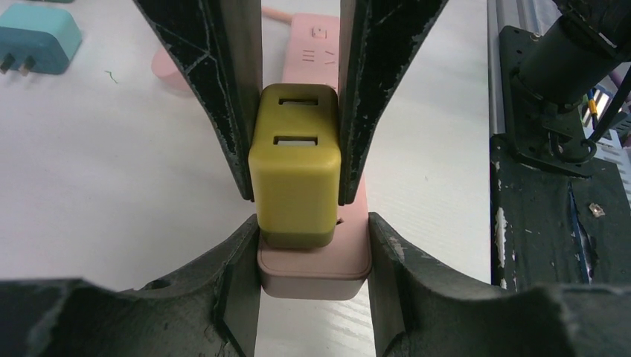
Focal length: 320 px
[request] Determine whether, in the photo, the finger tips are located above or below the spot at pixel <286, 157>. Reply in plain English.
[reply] In the photo, the finger tips are below the spot at pixel <286, 157>.
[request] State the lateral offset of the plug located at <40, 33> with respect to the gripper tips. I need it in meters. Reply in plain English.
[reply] The lateral offset of the plug located at <40, 33> from the gripper fingertips is 0.191 meters to the left.
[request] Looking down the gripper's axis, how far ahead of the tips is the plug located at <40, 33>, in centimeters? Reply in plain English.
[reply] Measured along the approach axis, the fingertips are short of the plug located at <40, 33> by 13.9 centimeters.
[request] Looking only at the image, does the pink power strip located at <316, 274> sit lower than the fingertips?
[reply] Yes.
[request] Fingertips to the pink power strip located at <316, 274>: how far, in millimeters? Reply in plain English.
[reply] From the fingertips, the distance to the pink power strip located at <316, 274> comes to 38 millimeters.
